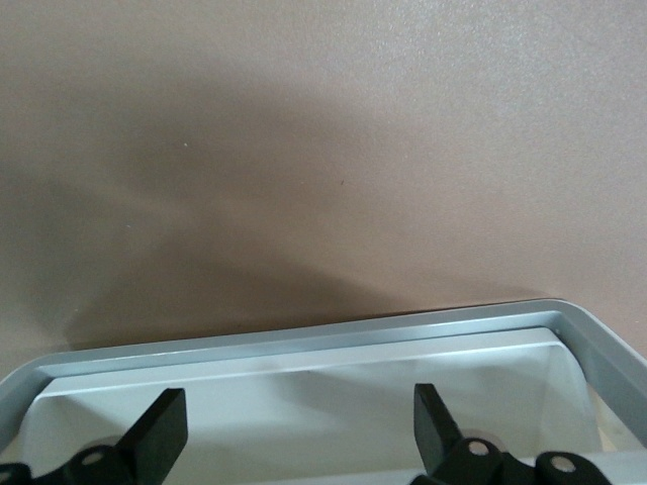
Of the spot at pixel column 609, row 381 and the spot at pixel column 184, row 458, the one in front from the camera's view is the spot at pixel column 609, row 381.
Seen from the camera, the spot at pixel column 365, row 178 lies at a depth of 0.168 metres.
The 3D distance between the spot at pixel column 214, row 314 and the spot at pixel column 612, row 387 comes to 0.174 metres.
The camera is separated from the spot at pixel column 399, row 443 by 0.189 metres.
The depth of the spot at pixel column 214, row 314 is 0.198 metres.
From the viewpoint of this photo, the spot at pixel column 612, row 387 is 0.149 metres away.
